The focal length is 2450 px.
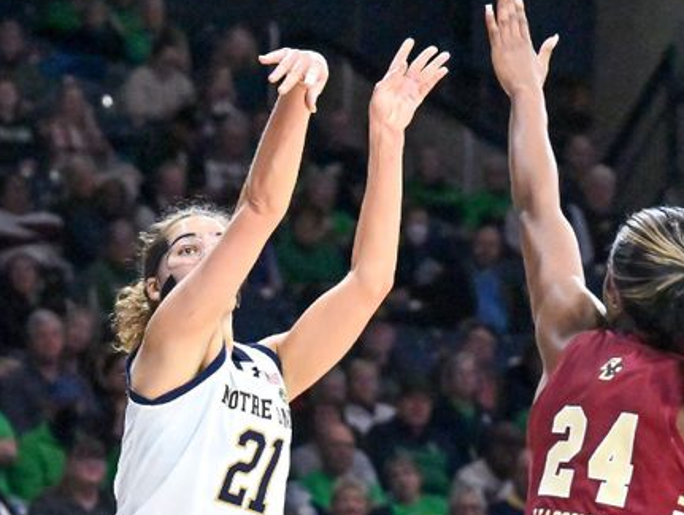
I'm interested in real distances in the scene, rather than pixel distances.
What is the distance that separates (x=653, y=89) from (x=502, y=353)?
4295 millimetres

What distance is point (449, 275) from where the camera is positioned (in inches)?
618

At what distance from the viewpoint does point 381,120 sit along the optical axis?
18.8 feet

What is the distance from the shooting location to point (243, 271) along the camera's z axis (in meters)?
5.26

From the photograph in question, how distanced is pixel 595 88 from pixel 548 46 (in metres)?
15.0

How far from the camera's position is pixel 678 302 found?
4.98m

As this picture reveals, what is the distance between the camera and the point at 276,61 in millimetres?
5353

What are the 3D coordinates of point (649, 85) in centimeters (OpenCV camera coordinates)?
(239, -134, 1897)

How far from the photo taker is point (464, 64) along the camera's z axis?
2029cm

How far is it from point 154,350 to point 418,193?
11.9 meters

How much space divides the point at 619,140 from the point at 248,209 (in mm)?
14102

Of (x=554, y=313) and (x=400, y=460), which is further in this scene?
(x=400, y=460)

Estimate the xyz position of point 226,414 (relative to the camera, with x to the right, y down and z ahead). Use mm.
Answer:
(-255, 344, 5393)

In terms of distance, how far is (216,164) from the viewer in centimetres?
1608

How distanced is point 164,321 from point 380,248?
759mm

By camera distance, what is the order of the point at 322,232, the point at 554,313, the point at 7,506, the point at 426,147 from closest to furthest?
the point at 554,313
the point at 7,506
the point at 322,232
the point at 426,147

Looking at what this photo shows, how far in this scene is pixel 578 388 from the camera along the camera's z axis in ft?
16.3

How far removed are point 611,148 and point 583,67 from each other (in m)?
1.83

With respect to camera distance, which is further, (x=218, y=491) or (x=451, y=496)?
(x=451, y=496)

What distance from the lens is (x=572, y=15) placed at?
20.8m

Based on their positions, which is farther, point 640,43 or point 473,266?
point 640,43

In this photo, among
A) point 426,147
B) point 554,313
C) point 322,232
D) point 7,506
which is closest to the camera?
point 554,313

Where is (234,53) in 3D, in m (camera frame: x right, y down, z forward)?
(-0.78, -1.47, 17.63)
